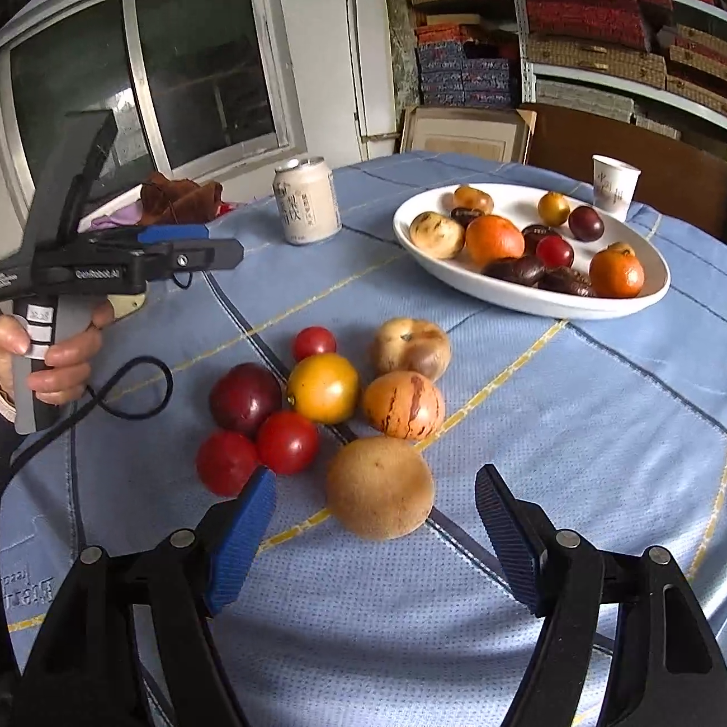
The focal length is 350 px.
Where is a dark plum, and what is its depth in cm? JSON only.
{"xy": [245, 399], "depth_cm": 16.2}
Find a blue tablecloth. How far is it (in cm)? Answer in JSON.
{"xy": [570, 447], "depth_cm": 15.7}
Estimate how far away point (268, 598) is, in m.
0.119
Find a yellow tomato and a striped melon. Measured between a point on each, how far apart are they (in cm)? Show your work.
Yellow tomato: pixel (322, 388), depth ≈ 16.3 cm
Striped melon: pixel (404, 403), depth ≈ 14.6 cm
Gap in the image plane ≈ 3.8 cm
Depth gap = 16.3 - 14.6 = 1.7 cm
Straight-line distance = sqrt(gap in the image plane^2 + depth gap^2) = sqrt(3.8^2 + 1.7^2) = 4.2 cm
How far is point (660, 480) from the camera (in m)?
0.132
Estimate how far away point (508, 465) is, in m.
0.156
